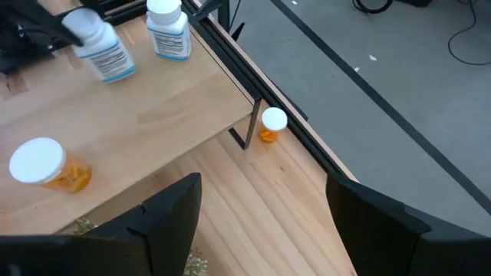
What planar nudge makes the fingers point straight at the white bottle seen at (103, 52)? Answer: Left by 7.0 inches; up by 1.9 inches.
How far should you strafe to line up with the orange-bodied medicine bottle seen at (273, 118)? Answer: Right by 1.7 inches.
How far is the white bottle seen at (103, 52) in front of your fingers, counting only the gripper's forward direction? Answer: 8.5 inches.
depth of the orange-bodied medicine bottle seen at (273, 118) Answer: 17.3 inches.
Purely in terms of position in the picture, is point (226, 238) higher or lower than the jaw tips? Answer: Lower.
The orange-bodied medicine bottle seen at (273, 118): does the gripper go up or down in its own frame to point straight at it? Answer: Down.
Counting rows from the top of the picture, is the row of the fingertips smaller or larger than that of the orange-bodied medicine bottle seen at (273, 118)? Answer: Larger.
